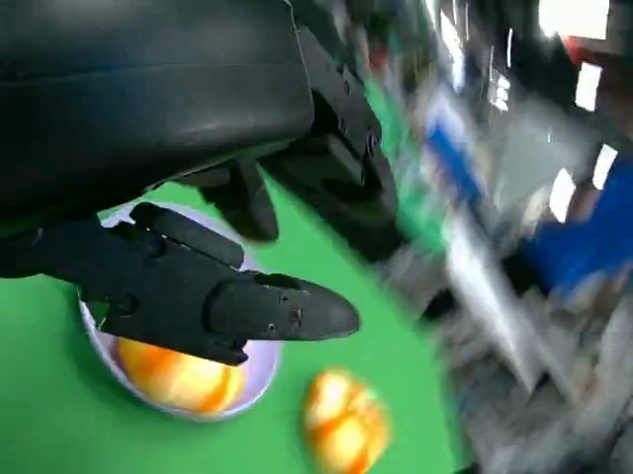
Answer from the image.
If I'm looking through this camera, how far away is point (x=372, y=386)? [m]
about 0.502 meters
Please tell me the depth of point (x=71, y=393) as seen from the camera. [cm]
about 24.0 centimeters
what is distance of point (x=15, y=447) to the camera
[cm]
about 20.6 centimeters
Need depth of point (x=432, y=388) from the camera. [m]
about 0.635 meters
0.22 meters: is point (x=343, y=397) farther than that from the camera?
yep
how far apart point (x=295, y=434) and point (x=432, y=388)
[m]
about 0.352 meters
